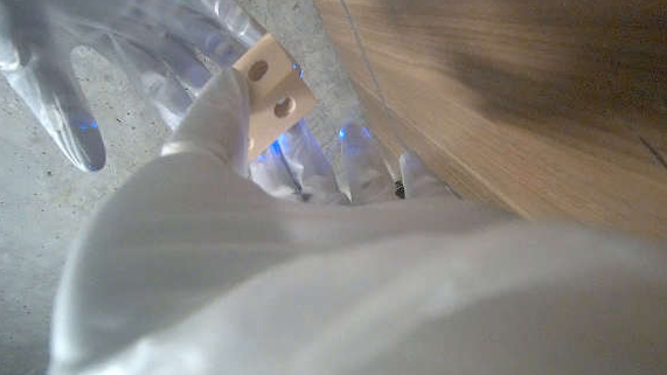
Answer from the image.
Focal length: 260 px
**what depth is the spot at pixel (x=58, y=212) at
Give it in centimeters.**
approx. 63.9 centimeters

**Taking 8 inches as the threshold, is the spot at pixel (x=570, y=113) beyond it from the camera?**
no

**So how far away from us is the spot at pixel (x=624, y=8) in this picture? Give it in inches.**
approx. 3.8 inches

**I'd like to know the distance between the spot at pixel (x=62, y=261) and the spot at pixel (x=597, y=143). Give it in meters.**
approx. 1.086 meters

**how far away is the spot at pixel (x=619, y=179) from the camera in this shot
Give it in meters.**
approx. 0.136 meters

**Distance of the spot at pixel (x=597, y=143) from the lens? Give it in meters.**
approx. 0.137 meters

